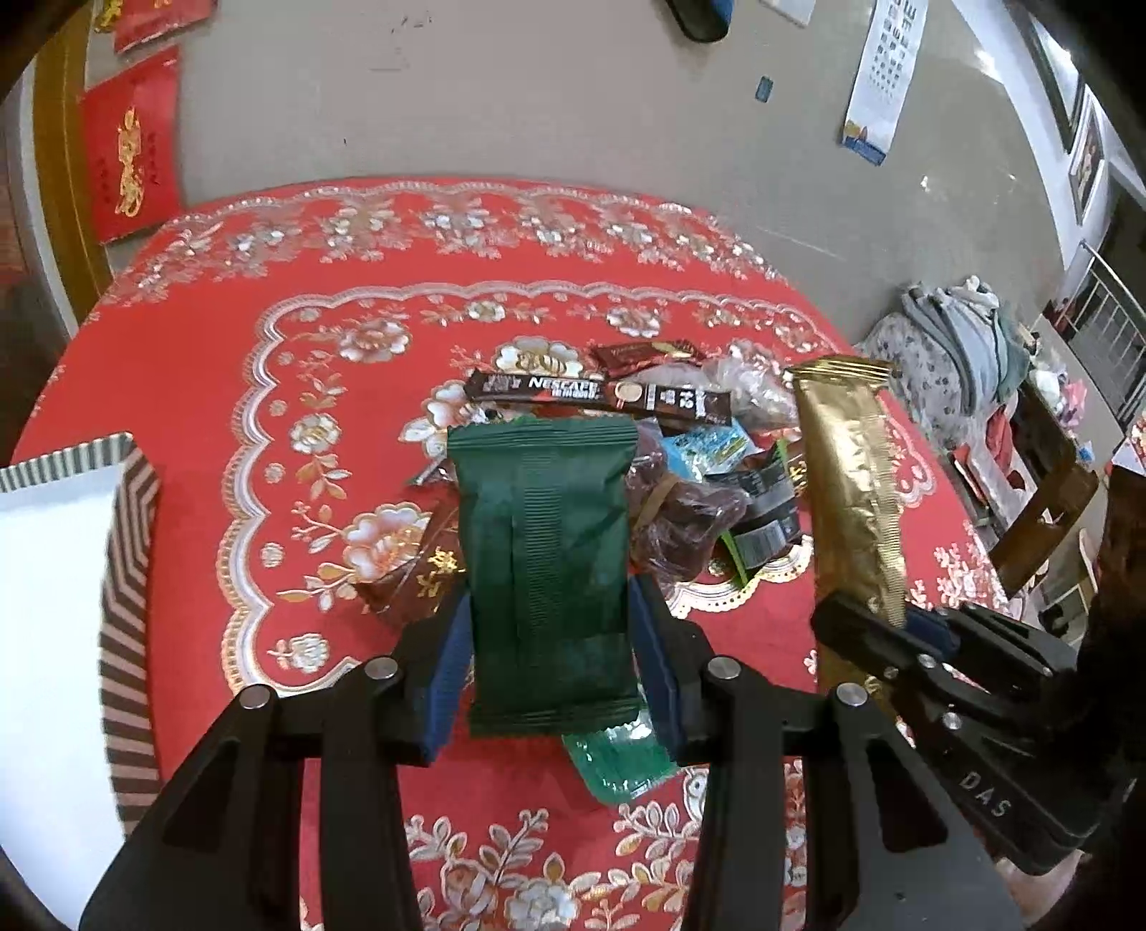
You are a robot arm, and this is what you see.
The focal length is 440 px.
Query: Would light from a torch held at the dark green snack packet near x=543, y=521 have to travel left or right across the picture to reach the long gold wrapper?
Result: Right
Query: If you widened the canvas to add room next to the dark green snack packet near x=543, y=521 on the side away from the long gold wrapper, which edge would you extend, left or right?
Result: Left
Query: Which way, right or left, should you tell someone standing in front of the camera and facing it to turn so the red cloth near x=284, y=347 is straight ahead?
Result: Right
